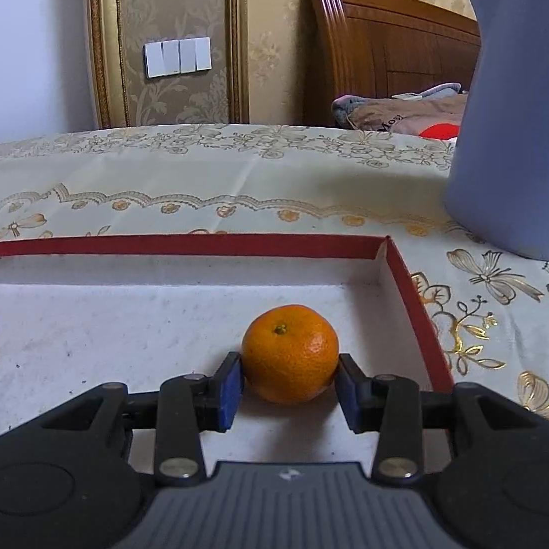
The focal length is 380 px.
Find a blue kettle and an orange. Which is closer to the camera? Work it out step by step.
Blue kettle: at (531, 168), depth ~ 23.8 cm
Orange: at (289, 349), depth ~ 12.7 cm
Depths: 12.7 < 23.8
Closer to the camera: orange
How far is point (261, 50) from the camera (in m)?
0.949
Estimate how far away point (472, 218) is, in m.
0.290
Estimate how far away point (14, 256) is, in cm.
20.7
